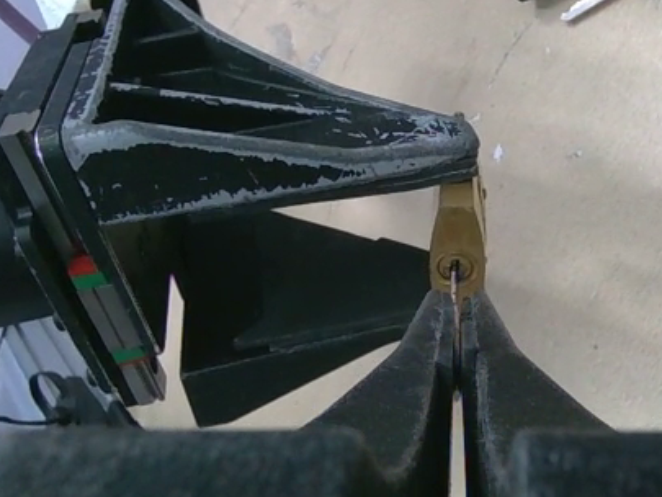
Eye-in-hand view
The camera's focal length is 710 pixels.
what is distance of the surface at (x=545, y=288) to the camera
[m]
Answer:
Approx. 0.243m.
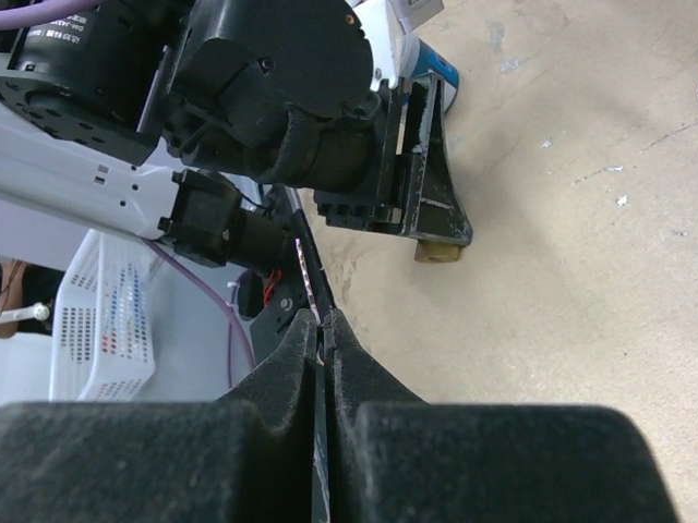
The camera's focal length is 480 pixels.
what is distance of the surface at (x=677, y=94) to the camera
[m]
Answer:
Approx. 0.272m.
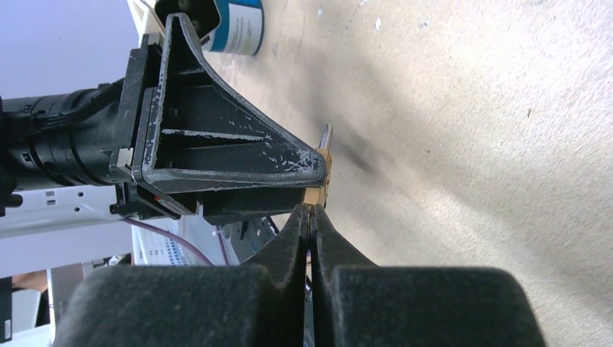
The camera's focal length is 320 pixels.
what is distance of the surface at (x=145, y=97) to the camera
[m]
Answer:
Approx. 0.151m.
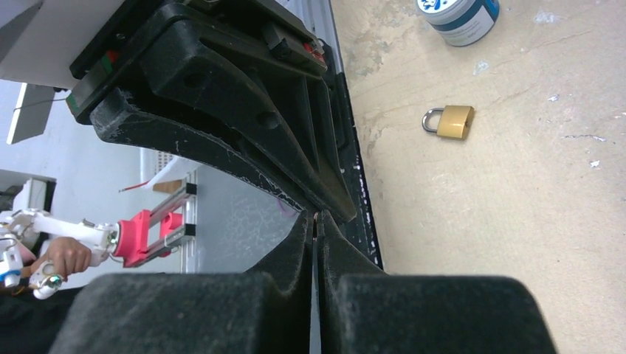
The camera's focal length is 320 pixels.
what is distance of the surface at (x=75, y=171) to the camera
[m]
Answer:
Approx. 2.327m.
